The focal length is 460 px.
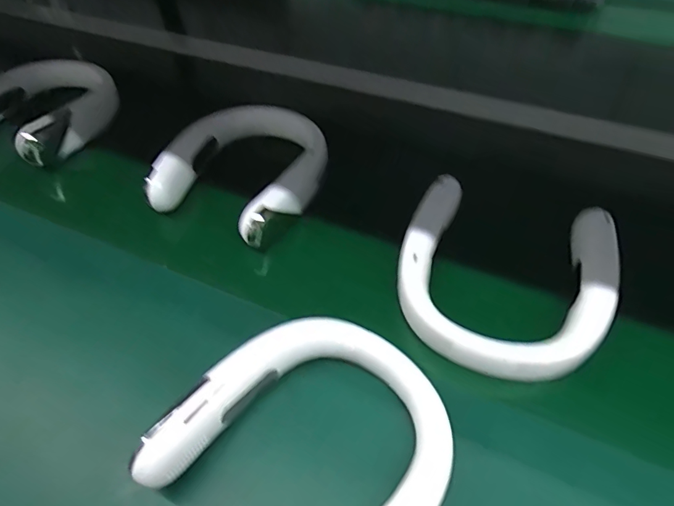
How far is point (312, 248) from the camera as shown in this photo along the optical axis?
1076mm

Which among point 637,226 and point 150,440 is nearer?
point 150,440

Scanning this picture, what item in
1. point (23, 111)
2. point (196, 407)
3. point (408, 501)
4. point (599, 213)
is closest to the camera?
point (408, 501)

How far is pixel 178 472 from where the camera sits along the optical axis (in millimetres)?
344

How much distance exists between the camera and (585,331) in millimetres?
399

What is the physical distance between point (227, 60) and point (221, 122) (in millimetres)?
936

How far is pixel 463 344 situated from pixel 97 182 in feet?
1.929

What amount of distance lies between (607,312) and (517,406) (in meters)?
0.128

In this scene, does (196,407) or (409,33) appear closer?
(196,407)

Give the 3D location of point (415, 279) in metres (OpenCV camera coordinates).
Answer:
(0.072, 0.025, 0.431)

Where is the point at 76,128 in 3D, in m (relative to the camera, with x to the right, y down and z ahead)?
(-0.359, -0.171, 0.629)

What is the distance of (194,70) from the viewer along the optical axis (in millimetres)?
1491

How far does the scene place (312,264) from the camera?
1.092 m

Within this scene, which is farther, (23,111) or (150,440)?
(23,111)

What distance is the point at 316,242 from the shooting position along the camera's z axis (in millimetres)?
1075

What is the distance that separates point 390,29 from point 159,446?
1000 mm

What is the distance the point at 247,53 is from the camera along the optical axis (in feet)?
4.618

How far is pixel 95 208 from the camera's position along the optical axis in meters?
0.728

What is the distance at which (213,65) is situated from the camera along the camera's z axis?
1.477 metres

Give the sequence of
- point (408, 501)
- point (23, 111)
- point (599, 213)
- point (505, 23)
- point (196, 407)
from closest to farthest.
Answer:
1. point (408, 501)
2. point (196, 407)
3. point (599, 213)
4. point (23, 111)
5. point (505, 23)

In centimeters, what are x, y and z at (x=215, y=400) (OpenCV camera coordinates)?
(-9.3, 11.3, 34.8)

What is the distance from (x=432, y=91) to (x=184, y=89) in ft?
2.935

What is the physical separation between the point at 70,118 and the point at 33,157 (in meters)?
0.071
